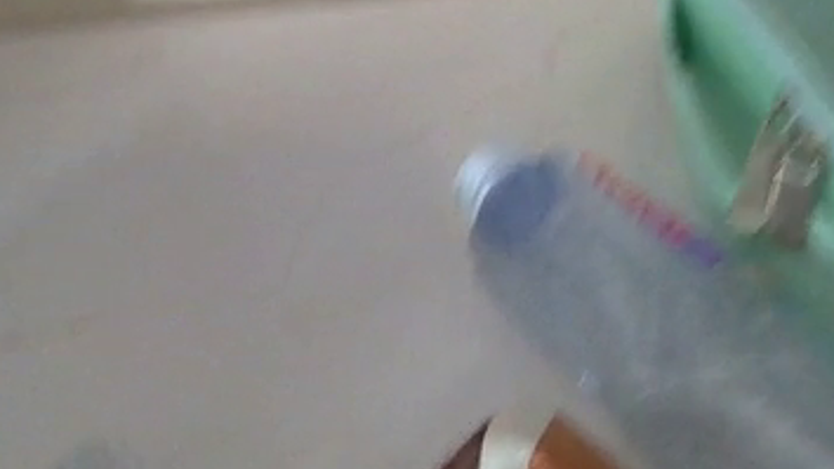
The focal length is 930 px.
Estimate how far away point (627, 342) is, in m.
0.253
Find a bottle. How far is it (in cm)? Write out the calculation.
Location: (705, 371)
Endpoints: (638, 449), (785, 309)
Size in pixels = sqrt((785 - 638)**2 + (449 - 309)**2) = 203 px
True size ~ 5.4 cm
Depth = focal length * true size / size in pixels = 930 * 5.4 / 203 = 24.7 cm
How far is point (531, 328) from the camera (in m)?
0.296
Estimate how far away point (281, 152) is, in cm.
41.1
